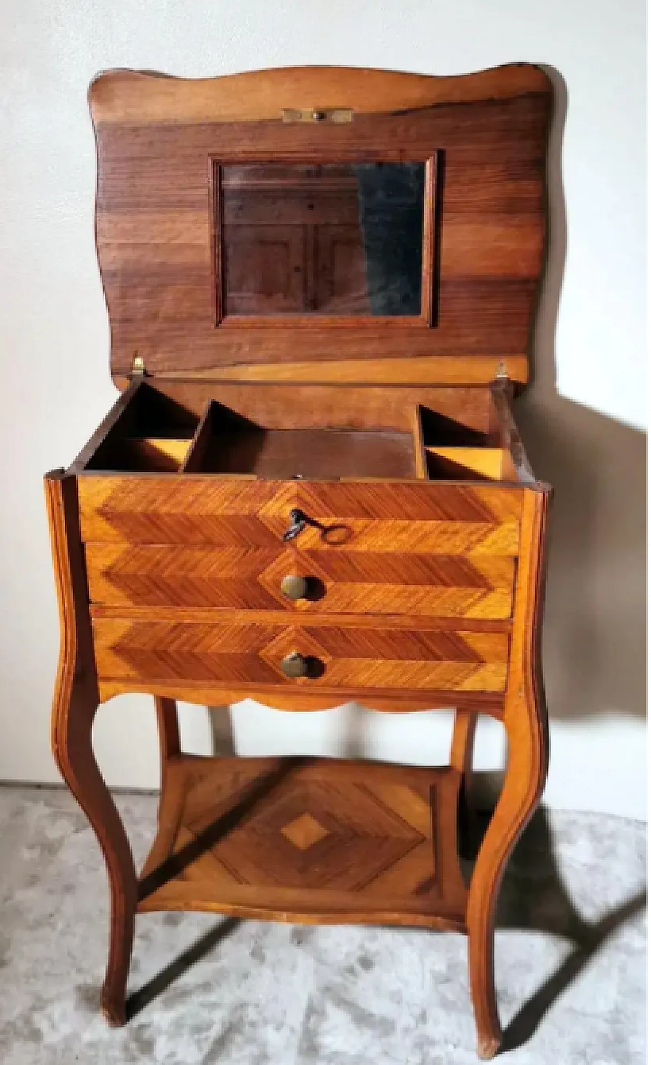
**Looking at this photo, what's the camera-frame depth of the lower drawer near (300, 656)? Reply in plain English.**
That's 1.34 m.

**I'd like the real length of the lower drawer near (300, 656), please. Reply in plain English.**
Probably 0.38 m.

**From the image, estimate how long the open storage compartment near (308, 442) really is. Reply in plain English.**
It measures roughly 0.43 m.

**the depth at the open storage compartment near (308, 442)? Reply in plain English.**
Approximately 1.49 m.

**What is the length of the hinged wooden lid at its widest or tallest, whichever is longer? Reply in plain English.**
It measures roughly 0.45 m.

